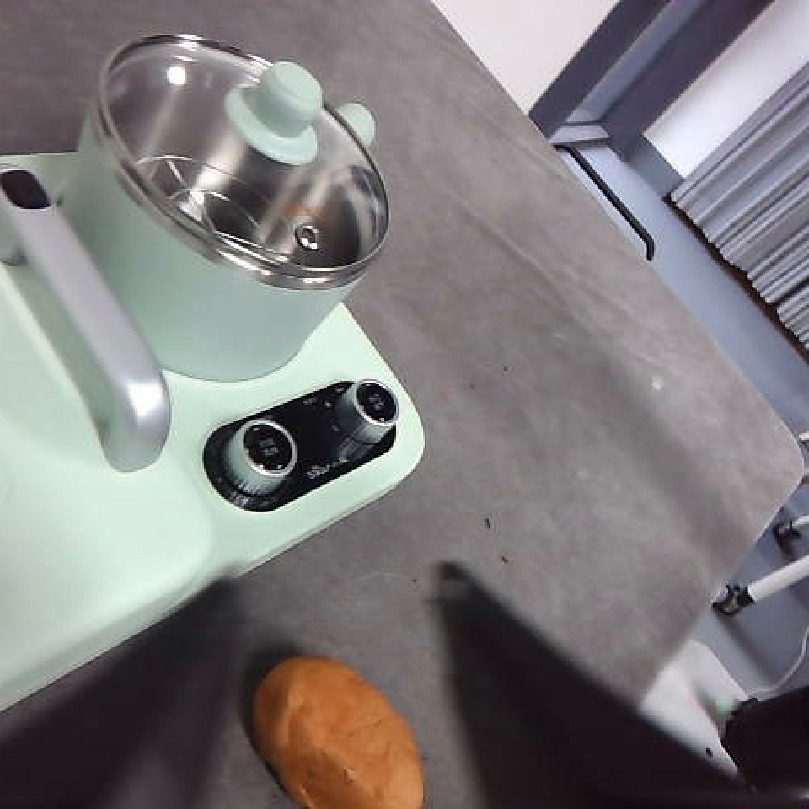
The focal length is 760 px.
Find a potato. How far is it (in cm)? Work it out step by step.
Location: (339, 735)
Edges: (250, 732), (412, 732)
Size in the image = 412 − 250 = 162 px
True size ≈ 7.6 cm
Depth = focal length × true size / size in the image = 760 × 7.6 / 162 = 35.7 cm
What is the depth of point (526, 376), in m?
0.66
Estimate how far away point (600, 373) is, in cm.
72.4
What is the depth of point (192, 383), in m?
0.40
